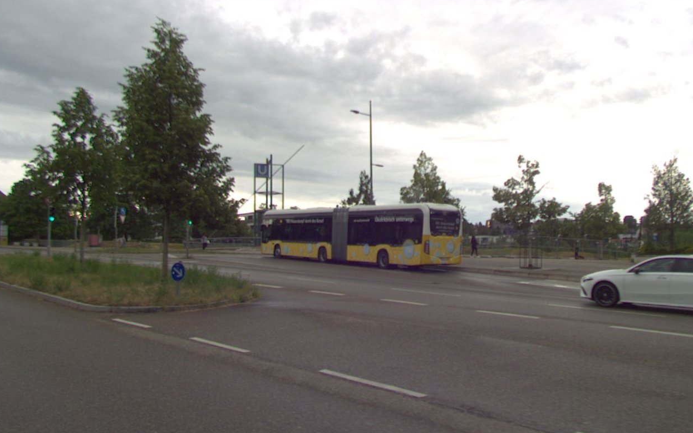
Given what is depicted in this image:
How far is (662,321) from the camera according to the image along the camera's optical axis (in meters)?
11.1

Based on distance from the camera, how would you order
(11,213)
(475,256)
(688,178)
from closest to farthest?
(688,178), (475,256), (11,213)

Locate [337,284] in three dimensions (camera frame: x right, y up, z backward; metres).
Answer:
(-0.34, -2.57, -21.80)

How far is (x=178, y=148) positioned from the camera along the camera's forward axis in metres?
15.2

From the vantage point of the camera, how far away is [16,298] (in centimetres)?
1509

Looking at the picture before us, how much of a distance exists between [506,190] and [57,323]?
22370 mm

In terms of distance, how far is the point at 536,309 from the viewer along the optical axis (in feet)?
42.8

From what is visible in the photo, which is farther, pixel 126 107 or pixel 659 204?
pixel 659 204

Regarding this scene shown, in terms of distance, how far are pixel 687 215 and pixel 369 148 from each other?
1928 cm

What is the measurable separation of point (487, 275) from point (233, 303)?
1619 centimetres

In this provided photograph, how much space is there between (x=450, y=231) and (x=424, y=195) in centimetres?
558

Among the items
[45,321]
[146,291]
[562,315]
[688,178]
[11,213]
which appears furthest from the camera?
[11,213]

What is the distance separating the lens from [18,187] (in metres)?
82.0

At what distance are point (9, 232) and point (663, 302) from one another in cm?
8797

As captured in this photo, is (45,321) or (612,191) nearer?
(45,321)

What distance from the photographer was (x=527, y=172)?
27.9m

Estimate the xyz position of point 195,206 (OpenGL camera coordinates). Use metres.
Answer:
(-4.01, 0.26, -15.24)

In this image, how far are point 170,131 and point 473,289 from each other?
11364 mm

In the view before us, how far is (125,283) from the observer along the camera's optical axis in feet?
56.7

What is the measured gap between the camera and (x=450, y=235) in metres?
27.3

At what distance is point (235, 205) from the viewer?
53.5 feet

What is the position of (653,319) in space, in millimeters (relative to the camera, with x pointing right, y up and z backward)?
(6659, -2168, -11553)

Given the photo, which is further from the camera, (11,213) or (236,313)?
(11,213)
